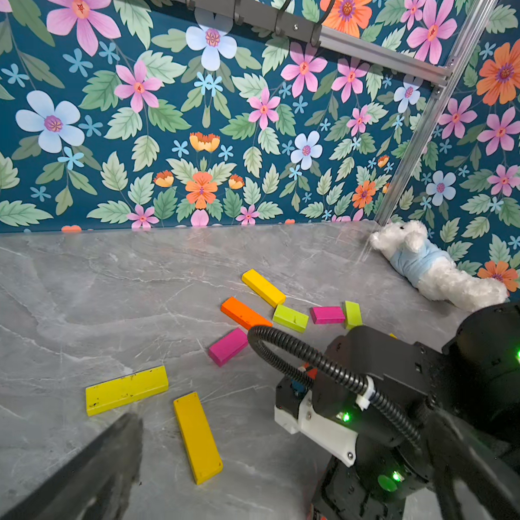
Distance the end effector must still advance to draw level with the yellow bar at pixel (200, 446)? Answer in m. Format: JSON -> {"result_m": 0.141}
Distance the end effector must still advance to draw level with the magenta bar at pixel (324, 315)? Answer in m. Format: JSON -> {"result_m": 0.374}
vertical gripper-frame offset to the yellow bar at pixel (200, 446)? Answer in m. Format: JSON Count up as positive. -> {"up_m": -0.233}
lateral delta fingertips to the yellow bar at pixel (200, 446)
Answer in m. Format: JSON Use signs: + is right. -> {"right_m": -0.100}
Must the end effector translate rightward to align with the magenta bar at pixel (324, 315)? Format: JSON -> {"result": true}
